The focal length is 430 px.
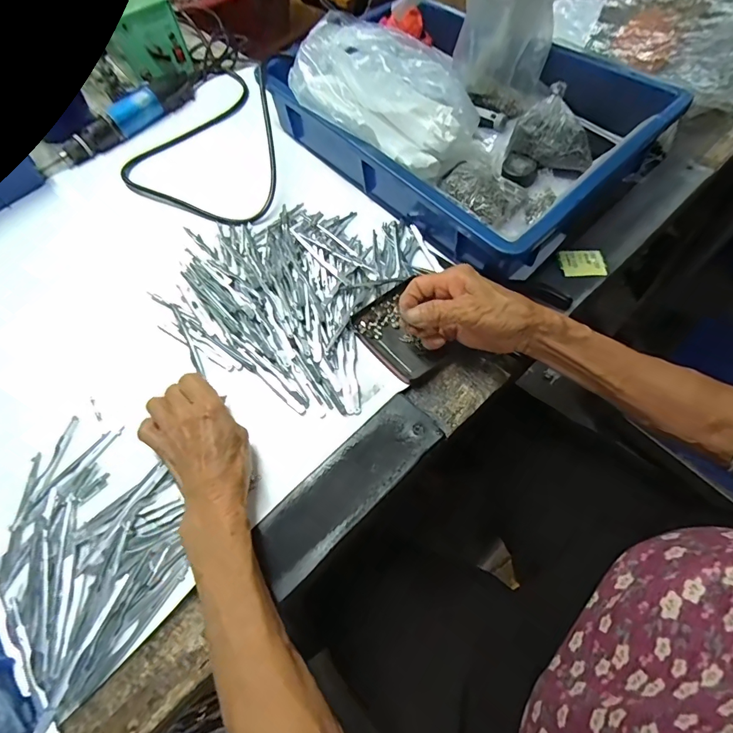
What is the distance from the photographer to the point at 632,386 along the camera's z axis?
13.57 inches

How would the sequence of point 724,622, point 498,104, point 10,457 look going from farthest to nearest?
point 498,104
point 10,457
point 724,622

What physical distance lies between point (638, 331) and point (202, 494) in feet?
4.37

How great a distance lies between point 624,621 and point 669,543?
0.07 m

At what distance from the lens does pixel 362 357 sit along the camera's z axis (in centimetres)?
41.8

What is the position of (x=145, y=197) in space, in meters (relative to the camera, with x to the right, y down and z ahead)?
(-0.291, -0.224, 0.566)

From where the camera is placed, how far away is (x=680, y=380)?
1.093 feet

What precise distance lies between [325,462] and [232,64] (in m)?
0.72

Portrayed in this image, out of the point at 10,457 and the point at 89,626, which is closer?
the point at 89,626

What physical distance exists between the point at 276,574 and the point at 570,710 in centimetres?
20.1

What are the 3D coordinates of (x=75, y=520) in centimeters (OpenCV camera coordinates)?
(-23.9, 12.7, 35.2)

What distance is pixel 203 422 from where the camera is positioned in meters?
0.33

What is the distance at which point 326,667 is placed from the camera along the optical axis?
476 millimetres

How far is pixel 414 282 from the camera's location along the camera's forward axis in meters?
0.39

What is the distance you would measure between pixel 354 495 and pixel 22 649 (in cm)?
25.7

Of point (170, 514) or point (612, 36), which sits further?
point (612, 36)

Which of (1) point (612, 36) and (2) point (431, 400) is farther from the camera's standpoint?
(1) point (612, 36)

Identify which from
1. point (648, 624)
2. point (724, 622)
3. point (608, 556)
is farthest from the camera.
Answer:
point (608, 556)

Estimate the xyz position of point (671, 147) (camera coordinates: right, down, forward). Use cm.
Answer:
(38.4, -27.6, 54.0)

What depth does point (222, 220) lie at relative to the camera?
1.745 feet

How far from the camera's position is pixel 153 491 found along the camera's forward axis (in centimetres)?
36.1

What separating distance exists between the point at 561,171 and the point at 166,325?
475 millimetres

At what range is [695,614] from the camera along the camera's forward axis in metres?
0.24
